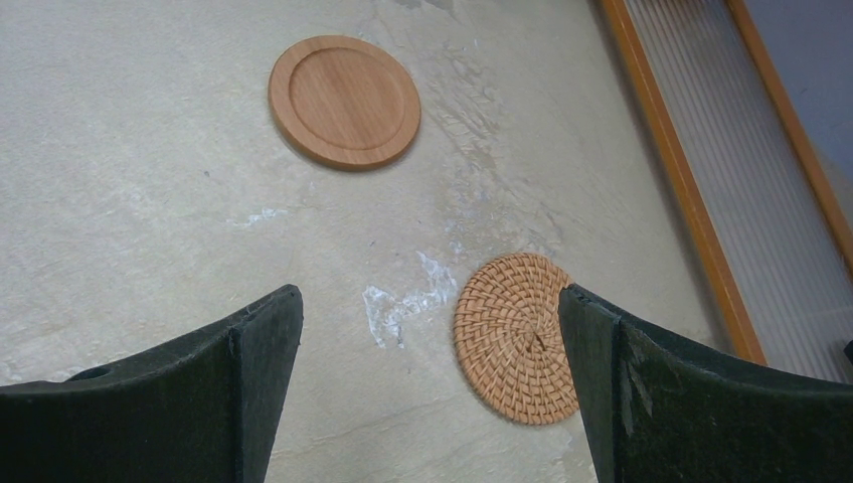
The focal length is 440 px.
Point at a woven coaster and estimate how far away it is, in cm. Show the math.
Position in the image: (507, 339)
Edges: (509, 255), (518, 421)
Apparent size = √((518 − 509)² + (421 − 255)²) = 166 px
True size ≈ 9.5 cm
Distance = focal length × true size / apparent size = 440 × 9.5 / 166 = 25.2 cm
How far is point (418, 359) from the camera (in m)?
0.23
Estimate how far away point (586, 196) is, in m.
0.31
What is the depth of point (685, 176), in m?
0.32
